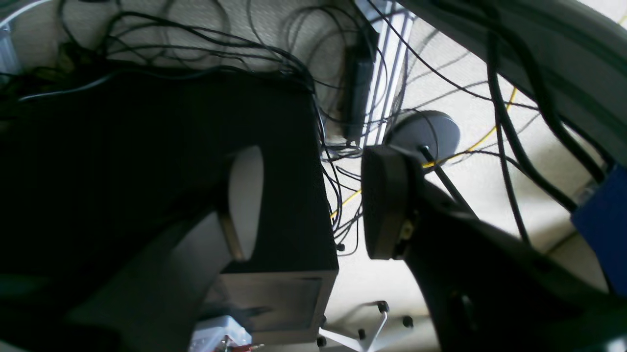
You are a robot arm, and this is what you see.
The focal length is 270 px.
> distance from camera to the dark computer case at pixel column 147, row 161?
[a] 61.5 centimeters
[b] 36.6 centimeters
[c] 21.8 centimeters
b
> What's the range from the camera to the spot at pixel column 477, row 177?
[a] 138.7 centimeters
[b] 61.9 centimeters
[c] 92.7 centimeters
c
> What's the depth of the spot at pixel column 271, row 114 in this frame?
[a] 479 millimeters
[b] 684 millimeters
a
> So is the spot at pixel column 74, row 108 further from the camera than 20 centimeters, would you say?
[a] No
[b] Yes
b
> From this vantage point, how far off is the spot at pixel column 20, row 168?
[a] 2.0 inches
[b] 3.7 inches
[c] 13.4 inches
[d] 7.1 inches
c
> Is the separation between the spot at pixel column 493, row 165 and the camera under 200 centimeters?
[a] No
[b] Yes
b
